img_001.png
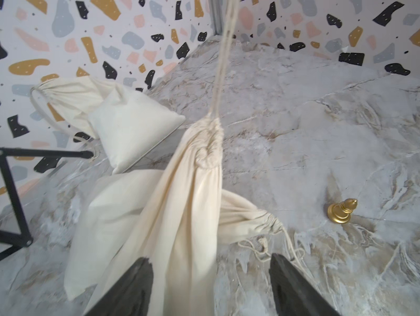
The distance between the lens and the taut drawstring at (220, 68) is 514 mm.
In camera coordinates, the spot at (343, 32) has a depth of 447 mm.
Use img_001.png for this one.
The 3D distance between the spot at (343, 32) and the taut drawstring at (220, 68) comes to 316 mm.
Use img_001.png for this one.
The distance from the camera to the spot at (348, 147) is 318 mm.
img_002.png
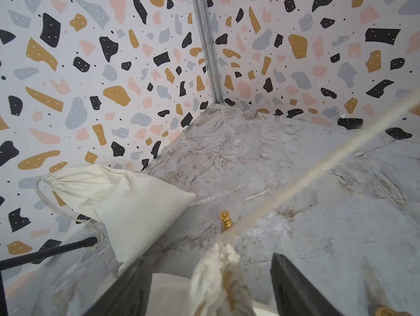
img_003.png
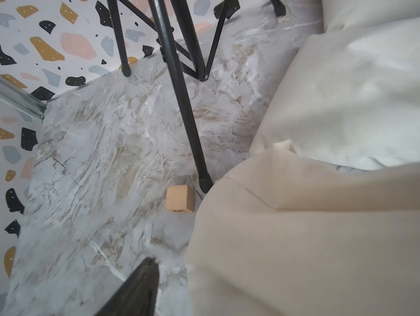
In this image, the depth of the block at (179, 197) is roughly 227 mm.
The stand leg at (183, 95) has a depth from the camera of 174 mm.
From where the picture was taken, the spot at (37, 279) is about 269 mm away.
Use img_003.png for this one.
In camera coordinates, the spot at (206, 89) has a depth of 323 mm.
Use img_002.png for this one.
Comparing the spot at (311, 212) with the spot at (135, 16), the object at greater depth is the spot at (135, 16).
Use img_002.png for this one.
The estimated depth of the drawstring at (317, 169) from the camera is 384 mm.
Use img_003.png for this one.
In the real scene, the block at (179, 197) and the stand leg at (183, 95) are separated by 118 mm, point to point.
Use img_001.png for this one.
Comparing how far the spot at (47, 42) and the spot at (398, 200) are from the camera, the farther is the spot at (47, 42).
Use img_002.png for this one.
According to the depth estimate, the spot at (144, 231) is 319 mm from the camera.
